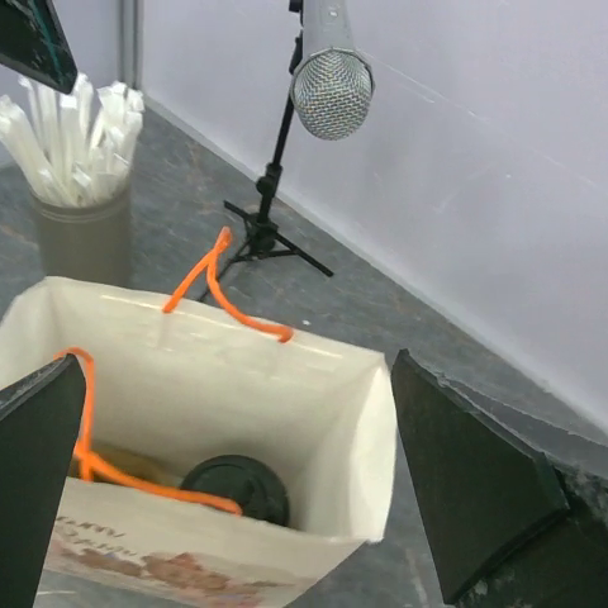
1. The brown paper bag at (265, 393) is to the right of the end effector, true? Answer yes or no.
Yes.
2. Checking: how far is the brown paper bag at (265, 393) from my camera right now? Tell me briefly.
Around 38.3 cm.
